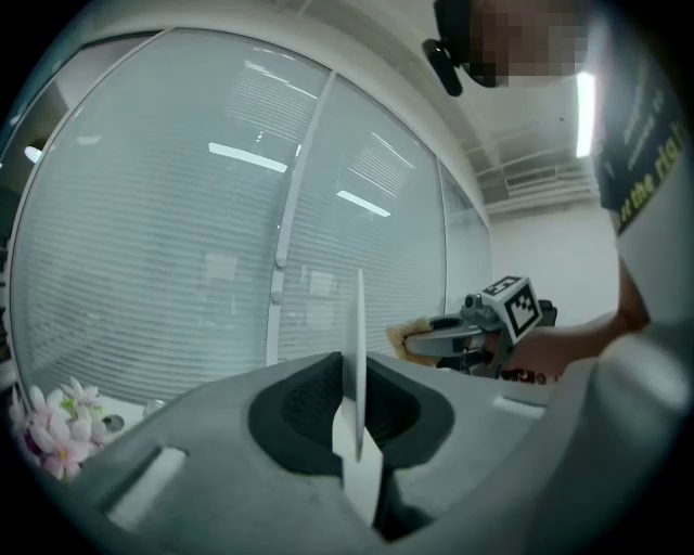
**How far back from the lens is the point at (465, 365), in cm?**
approx. 19.4 cm

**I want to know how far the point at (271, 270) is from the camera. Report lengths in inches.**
approx. 17.8 in

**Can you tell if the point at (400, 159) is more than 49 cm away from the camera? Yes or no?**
yes

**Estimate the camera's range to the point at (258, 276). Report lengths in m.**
approx. 0.435 m

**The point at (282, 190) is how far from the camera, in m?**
approx. 0.479 m

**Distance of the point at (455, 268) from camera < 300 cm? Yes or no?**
yes

